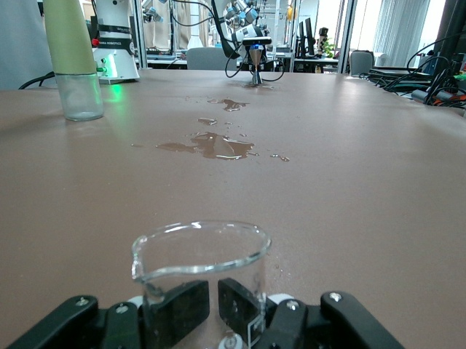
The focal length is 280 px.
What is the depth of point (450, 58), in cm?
95.2
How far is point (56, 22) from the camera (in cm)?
46.3
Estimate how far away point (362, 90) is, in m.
1.010
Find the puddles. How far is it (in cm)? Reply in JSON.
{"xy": [211, 145], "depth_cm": 42.4}
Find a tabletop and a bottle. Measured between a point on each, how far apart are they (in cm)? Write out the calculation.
Tabletop: at (349, 182), depth ≈ 32.0 cm
Bottle: at (73, 58), depth ≈ 49.0 cm
Gap in the image plane ≈ 46.5 cm
Depth gap = 49.0 - 32.0 = 17.0 cm
Total distance = √(gap in the image plane² + depth gap²) = √(46.5² + 17.0²) = 49.5 cm
